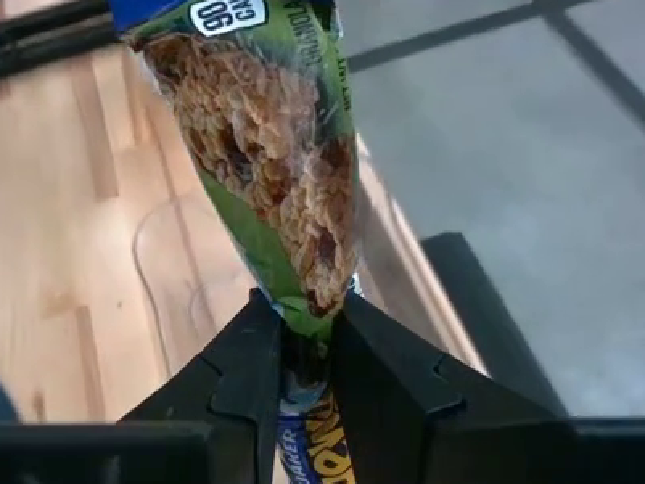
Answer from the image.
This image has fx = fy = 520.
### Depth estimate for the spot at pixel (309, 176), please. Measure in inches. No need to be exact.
around 3 inches

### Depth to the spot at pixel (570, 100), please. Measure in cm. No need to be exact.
around 158 centimetres

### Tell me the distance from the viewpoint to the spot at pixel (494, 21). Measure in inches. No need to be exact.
around 68 inches

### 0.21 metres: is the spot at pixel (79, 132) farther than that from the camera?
yes

